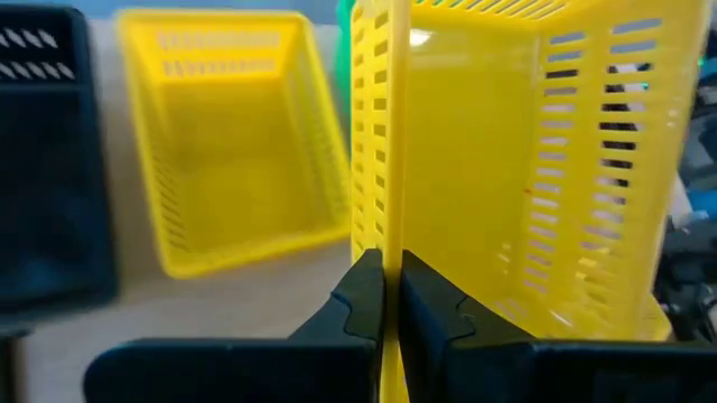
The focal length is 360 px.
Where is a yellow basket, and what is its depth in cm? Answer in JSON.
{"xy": [242, 150], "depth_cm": 26.8}
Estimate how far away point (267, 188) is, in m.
0.27
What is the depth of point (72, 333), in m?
0.32
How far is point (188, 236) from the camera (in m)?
0.24
